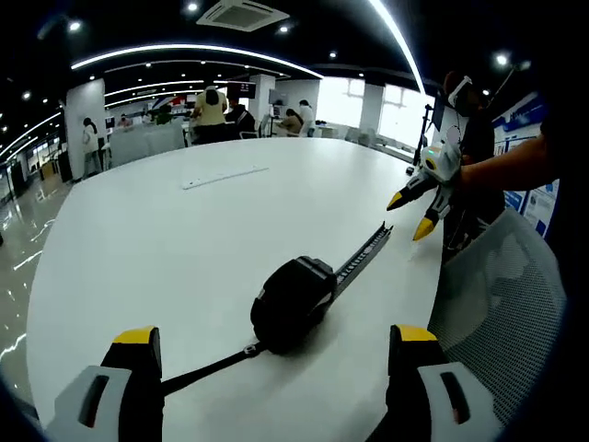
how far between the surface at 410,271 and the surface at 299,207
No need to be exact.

256 millimetres

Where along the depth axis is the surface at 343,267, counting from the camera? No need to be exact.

269 millimetres

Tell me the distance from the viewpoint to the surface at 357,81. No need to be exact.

4433 millimetres

